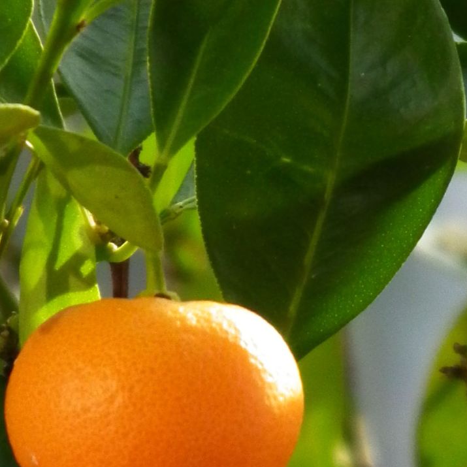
What is the distance between the camera and the orange fruit?

The depth is 16.6 cm.

Camera-to-spot at pixel (213, 375) range?

The depth is 16.7 cm.

Can you tell how far the green leaf near (54, 257) is from the camera?

Maybe 18.9 cm.

Give the range difference of the spot at pixel (278, 295) relative to the spot at pixel (183, 90).

It's 3.1 cm deeper.

